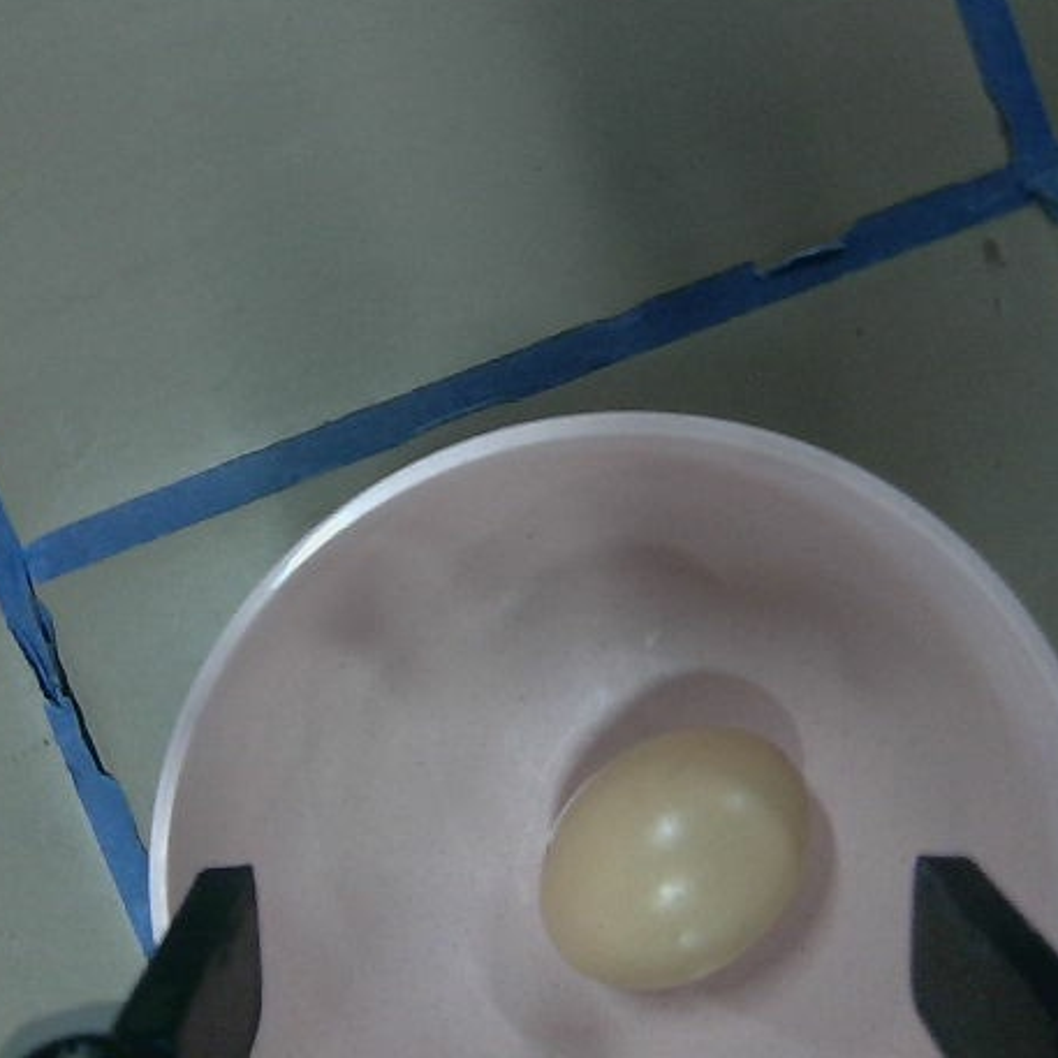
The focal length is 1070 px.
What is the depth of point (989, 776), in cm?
18.1
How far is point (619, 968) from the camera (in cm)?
20.4
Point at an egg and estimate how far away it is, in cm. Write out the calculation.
Location: (674, 860)
Edges: (545, 860), (804, 860)
Span in pixels = 804 - 545 = 259 px
Real span: about 4.9 cm
Depth = focal length * real span / span in pixels = 1070 * 4.9 / 259 = 20.2 cm
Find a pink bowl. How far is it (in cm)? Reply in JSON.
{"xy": [566, 589], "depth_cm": 21.6}
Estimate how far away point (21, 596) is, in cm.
23.5
